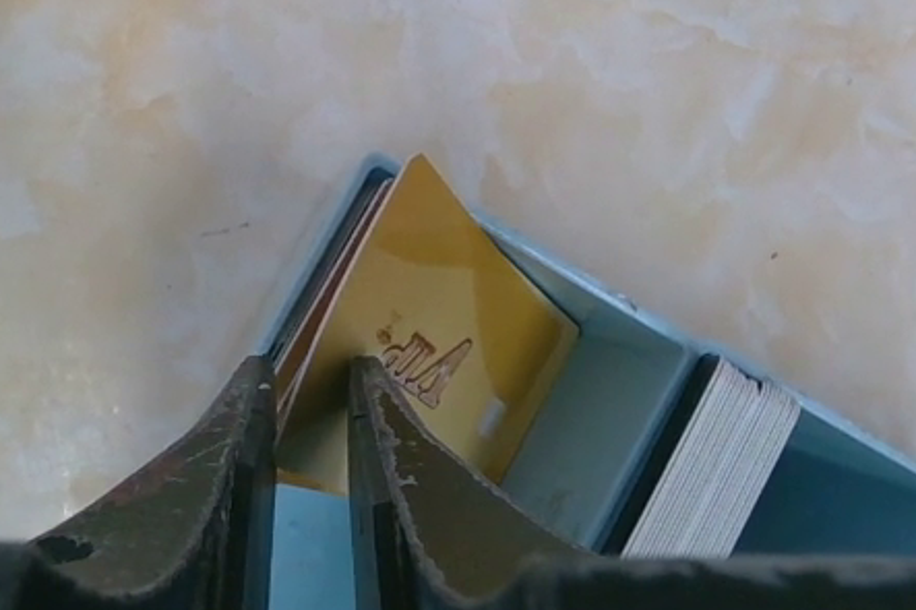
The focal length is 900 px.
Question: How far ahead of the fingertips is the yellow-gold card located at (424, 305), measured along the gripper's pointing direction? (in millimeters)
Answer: 17 millimeters.

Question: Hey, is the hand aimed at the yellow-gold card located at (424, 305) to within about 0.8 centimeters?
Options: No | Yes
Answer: No

